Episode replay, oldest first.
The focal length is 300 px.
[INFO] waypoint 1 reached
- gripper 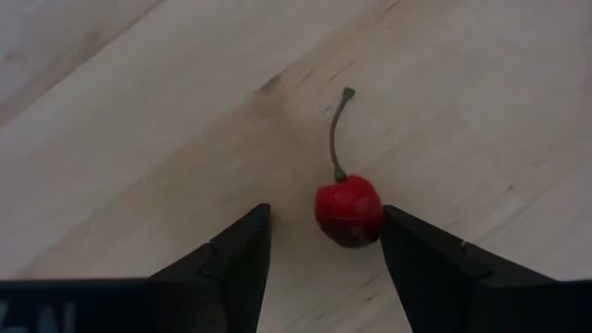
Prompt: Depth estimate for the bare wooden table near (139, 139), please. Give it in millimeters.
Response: 116

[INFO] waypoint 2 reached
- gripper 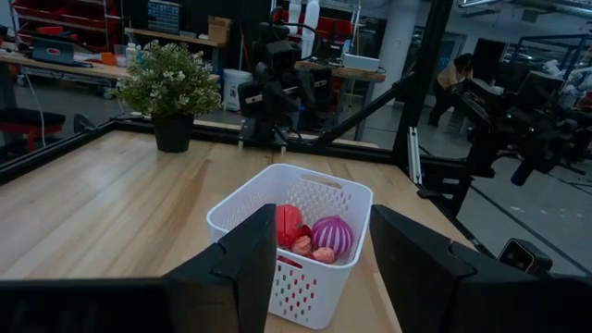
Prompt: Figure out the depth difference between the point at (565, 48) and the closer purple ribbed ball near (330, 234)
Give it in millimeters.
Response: 3899

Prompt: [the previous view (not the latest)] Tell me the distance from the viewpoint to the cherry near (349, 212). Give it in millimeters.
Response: 101

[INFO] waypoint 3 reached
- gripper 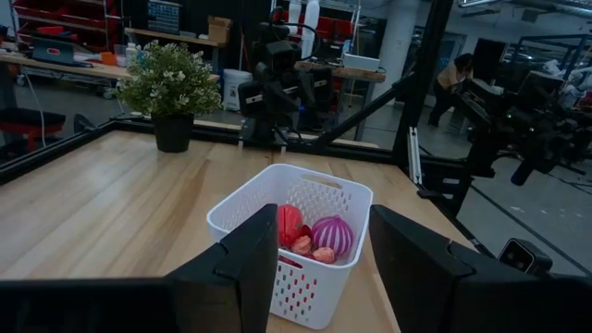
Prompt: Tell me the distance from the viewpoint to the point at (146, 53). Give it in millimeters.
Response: 576

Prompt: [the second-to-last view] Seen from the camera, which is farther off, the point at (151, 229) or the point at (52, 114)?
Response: point at (52, 114)

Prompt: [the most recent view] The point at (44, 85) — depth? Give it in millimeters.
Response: 3762

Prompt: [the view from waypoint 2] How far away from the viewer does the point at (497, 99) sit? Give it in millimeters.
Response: 770

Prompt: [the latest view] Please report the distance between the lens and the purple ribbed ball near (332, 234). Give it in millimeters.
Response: 387

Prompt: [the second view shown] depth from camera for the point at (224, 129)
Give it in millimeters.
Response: 815

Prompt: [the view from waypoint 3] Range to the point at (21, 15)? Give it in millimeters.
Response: 3384

